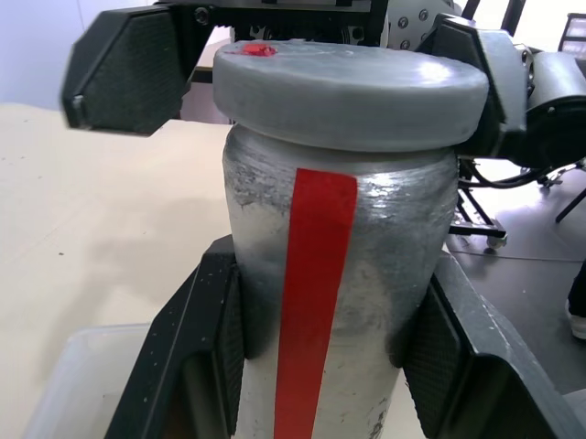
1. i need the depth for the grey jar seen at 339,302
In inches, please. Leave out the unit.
2.5
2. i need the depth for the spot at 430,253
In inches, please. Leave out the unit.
2.5
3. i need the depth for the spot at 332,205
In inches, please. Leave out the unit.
2.2
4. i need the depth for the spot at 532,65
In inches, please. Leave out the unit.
10.6
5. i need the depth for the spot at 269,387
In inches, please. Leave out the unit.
3.1
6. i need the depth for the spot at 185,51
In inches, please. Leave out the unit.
4.1
